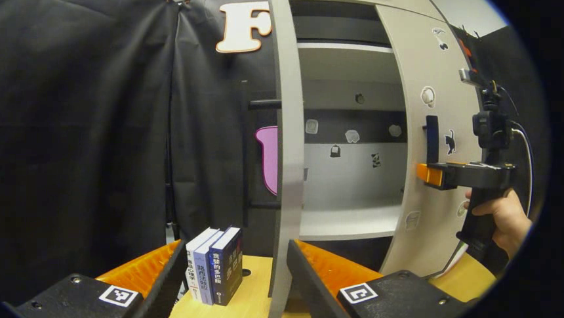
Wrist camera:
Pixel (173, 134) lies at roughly 63.5 centimetres from the camera.
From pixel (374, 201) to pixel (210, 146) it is 60.2 centimetres.
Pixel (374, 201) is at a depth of 64.4 centimetres.
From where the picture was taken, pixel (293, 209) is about 14.1 centimetres away.
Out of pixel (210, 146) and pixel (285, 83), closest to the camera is pixel (285, 83).
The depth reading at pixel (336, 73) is 56.6 centimetres.
